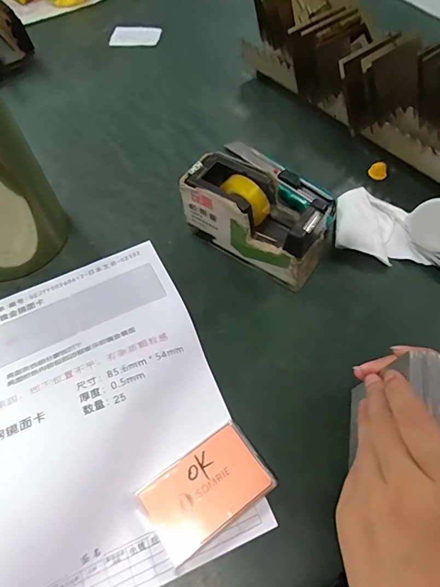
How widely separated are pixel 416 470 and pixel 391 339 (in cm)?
18.4

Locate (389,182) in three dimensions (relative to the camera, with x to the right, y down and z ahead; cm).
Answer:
(21.1, -13.8, 49.0)

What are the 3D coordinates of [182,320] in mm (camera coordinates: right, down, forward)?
(-35, 25, 364)

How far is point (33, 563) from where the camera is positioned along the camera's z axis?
26.5 cm

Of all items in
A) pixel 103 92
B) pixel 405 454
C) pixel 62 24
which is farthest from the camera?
pixel 62 24

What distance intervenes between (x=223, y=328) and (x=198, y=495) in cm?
14.1

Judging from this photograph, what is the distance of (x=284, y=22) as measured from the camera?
0.512 meters

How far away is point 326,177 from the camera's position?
0.461 meters

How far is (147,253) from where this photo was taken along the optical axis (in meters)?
0.418

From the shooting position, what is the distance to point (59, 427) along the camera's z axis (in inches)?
11.90

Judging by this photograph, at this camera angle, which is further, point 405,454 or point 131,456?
point 131,456

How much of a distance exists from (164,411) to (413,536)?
0.642 ft

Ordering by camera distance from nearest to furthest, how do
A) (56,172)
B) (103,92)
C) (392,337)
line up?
(392,337) → (56,172) → (103,92)

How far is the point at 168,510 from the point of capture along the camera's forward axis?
0.283 m

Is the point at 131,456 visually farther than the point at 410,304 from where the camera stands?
No

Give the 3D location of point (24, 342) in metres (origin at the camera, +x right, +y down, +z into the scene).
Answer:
(-0.179, 0.045, 0.361)

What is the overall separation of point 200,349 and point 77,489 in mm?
145

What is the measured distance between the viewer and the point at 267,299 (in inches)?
15.20

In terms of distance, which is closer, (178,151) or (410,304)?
(410,304)

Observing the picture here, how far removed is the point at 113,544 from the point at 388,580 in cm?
19.3

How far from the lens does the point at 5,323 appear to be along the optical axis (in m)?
0.381

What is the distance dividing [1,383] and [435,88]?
0.501m

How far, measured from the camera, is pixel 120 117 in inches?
20.87
